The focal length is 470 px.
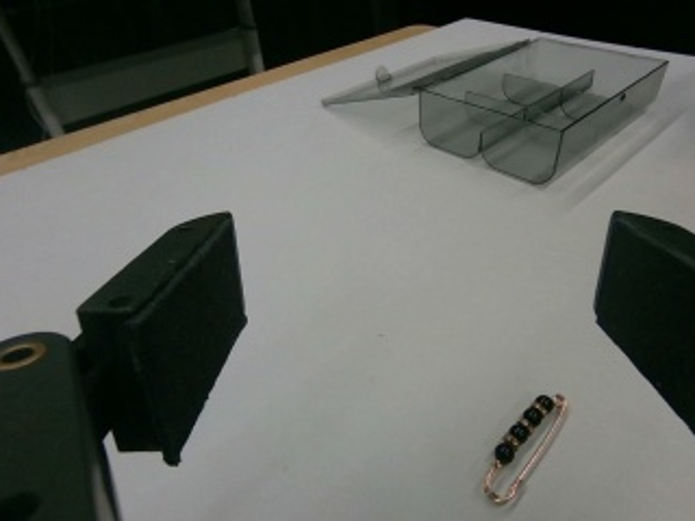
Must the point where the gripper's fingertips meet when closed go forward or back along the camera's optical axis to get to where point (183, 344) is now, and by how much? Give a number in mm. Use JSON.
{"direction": "back", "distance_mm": 25}

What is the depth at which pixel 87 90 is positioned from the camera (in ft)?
5.345

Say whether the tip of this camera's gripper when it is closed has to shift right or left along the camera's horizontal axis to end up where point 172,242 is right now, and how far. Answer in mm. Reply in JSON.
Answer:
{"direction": "left", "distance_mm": 47}

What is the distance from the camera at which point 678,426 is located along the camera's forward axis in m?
0.179

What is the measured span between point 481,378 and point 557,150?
0.173 meters

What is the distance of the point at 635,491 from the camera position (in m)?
0.163

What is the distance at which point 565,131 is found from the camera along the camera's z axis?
292 mm

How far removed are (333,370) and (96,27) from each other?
1767 millimetres

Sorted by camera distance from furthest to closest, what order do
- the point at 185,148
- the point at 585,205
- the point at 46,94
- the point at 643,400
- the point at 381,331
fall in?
the point at 46,94 → the point at 185,148 → the point at 585,205 → the point at 381,331 → the point at 643,400

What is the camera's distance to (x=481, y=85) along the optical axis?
0.415 meters

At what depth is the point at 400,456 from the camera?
7.26 inches

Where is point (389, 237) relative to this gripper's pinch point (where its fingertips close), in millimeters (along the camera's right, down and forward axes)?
(13, -10, 189)

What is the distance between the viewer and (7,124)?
62.60 inches

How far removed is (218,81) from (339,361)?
1.883 m

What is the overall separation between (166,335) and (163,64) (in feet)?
6.254

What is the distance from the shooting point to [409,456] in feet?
0.604

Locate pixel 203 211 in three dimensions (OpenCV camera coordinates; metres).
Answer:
(-0.100, -0.034, 0.341)

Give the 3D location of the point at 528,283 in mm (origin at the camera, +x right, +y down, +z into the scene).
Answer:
(100, 13, 252)

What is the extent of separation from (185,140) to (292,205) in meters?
0.163

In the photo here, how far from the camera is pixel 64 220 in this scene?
1.149 feet

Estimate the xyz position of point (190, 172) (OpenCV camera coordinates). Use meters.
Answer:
(-0.125, -0.071, 0.389)

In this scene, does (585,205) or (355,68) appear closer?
(585,205)

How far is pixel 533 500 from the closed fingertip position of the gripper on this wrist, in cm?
12.2

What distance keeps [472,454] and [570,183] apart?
22.3cm

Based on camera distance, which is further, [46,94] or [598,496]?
[46,94]

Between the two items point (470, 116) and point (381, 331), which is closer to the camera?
point (381, 331)

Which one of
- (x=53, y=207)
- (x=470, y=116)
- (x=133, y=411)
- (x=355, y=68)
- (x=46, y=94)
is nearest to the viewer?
(x=133, y=411)
